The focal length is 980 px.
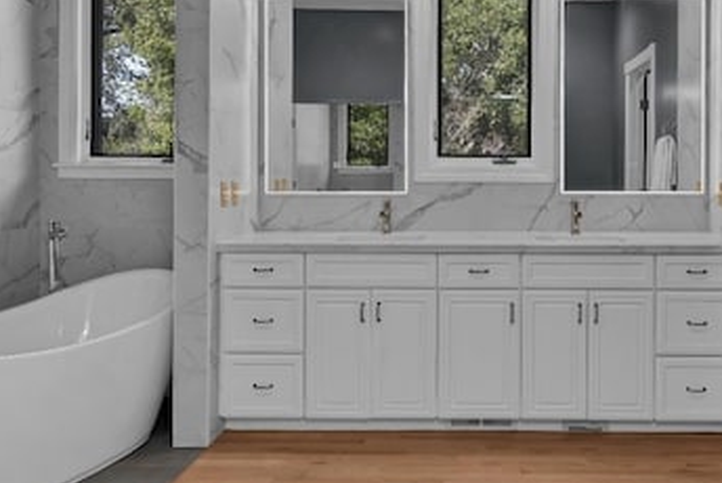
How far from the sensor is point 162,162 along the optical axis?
5115mm

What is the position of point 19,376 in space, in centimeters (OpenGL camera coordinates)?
(-114, -46, -346)

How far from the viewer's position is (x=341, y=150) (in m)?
5.05

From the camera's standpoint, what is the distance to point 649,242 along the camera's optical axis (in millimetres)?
4266

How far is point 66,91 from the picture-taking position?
5130 mm

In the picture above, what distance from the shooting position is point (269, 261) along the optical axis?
14.6ft

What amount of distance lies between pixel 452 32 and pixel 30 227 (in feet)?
7.64

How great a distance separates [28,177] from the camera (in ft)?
16.7

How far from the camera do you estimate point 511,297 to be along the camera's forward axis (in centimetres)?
435

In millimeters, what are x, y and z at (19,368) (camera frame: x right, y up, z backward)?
(-1141, -431, -3465)

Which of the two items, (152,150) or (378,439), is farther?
(152,150)

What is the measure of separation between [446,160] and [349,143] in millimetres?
503

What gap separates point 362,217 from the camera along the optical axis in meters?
5.04

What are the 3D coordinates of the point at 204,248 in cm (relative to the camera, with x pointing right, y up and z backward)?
(-66, -3, -431)

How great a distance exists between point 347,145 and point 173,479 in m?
1.94

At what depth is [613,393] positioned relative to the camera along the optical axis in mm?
4298

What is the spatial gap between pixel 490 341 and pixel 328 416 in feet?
2.66

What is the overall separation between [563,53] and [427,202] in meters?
1.02

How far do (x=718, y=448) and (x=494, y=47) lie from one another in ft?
7.39
